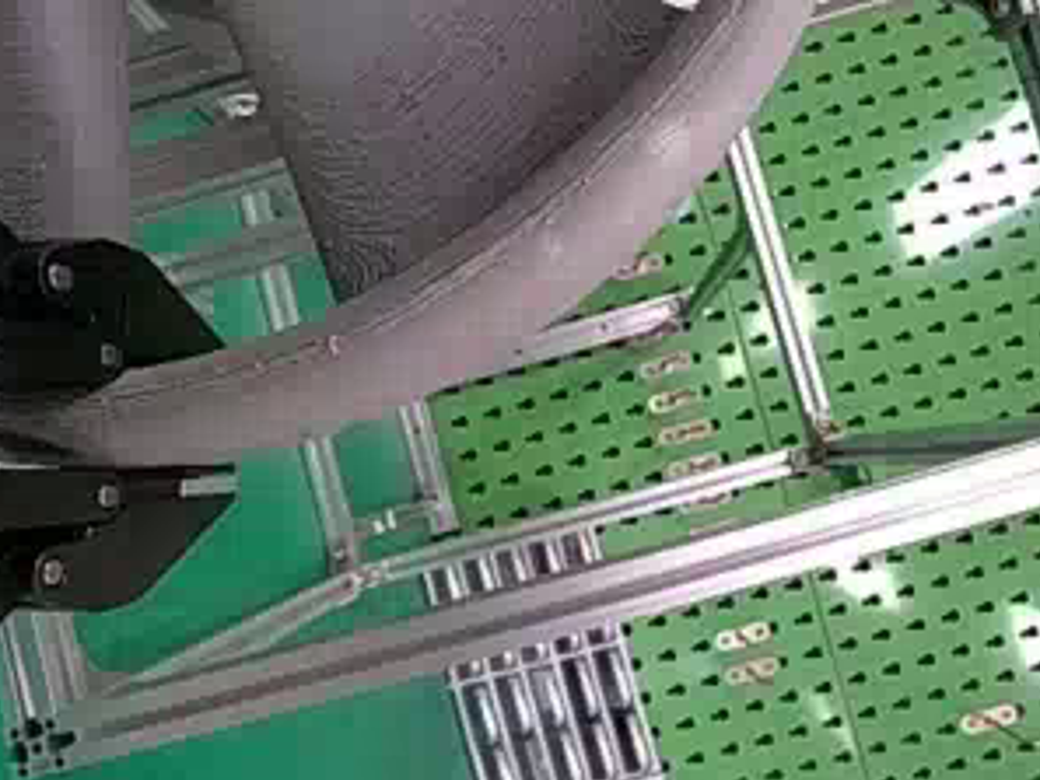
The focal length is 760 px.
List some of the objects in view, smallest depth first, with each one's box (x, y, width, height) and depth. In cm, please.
1. aluminum profile frame: [130, 119, 157, 101]; 29.8 cm
2. aluminum profile frame: [728, 129, 105, 305]; 64.0 cm
3. aluminum profile frame: [399, 402, 60, 133]; 106.8 cm
4. green perforated panel: [431, 203, 385, 350]; 109.6 cm

